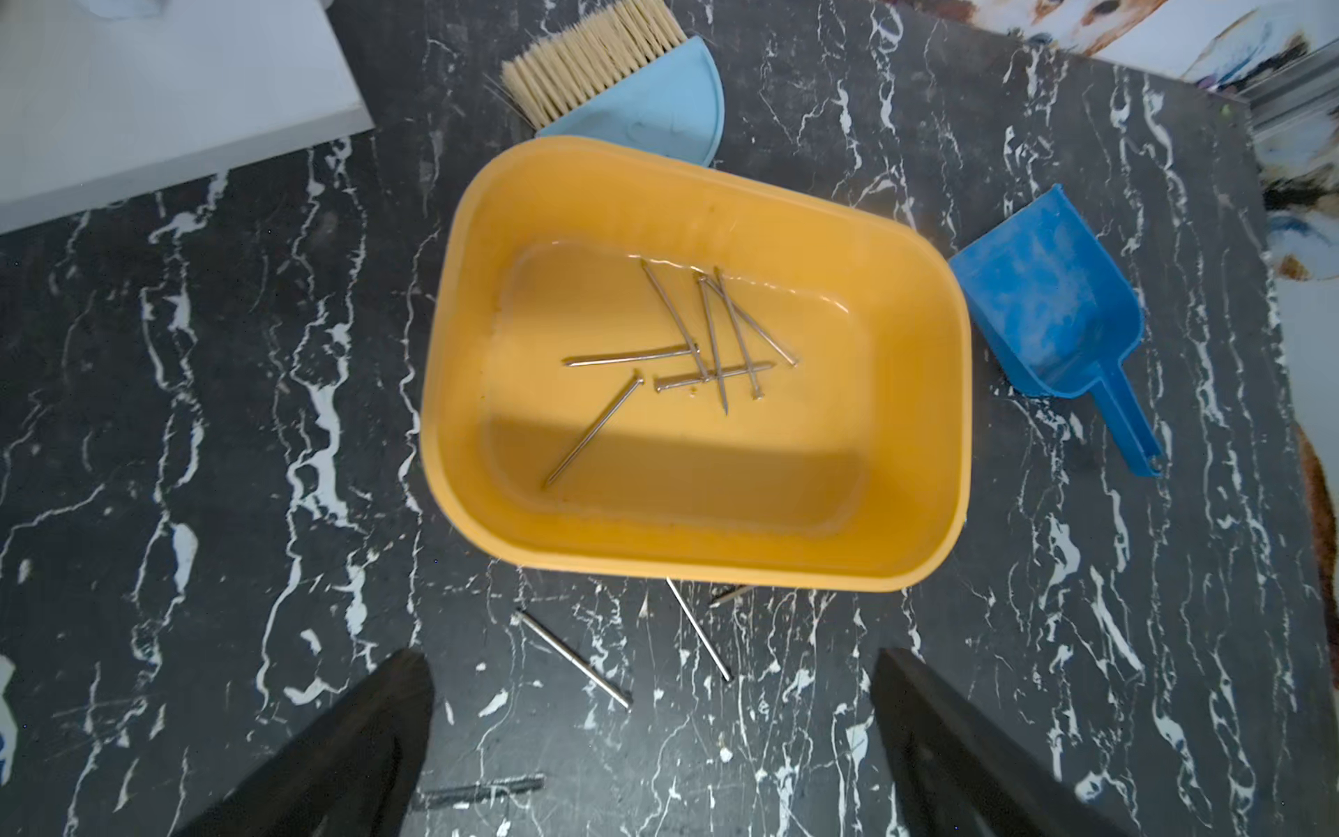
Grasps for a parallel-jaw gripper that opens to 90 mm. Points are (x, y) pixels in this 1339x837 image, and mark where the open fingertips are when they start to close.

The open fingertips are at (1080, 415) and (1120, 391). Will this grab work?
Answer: Yes

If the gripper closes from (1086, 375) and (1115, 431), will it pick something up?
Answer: No

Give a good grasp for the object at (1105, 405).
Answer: [[1050, 349], [1073, 427]]

